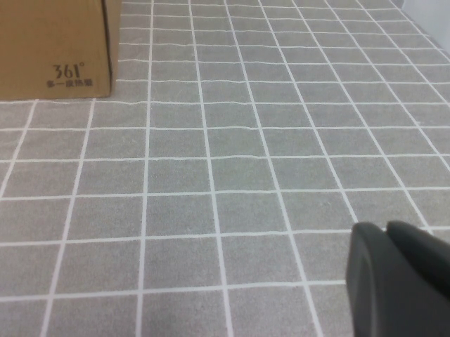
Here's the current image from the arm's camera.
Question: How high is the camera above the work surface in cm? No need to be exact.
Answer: 22 centimeters

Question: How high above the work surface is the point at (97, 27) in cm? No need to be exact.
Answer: 7 centimeters

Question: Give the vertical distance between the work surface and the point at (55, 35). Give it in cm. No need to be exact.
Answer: 7 centimeters

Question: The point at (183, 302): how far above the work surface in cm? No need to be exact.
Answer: 0 centimeters

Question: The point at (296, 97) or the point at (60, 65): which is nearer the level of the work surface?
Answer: the point at (296, 97)

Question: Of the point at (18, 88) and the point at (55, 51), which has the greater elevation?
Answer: the point at (55, 51)

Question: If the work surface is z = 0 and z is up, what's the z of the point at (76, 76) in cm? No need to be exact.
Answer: 3 centimeters

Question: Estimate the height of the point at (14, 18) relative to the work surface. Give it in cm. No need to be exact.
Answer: 8 centimeters

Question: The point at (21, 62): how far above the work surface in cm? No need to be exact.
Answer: 4 centimeters

